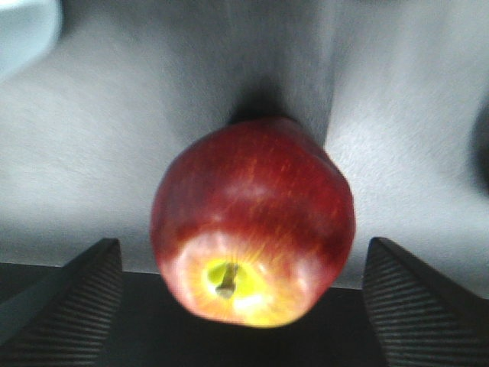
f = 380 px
### What does the apple measure across?
A) 28 cm B) 7 cm C) 14 cm D) 4 cm
B

### In this picture, how far from the camera is the apple?
A) 2 cm B) 3 cm C) 12 cm D) 6 cm
C

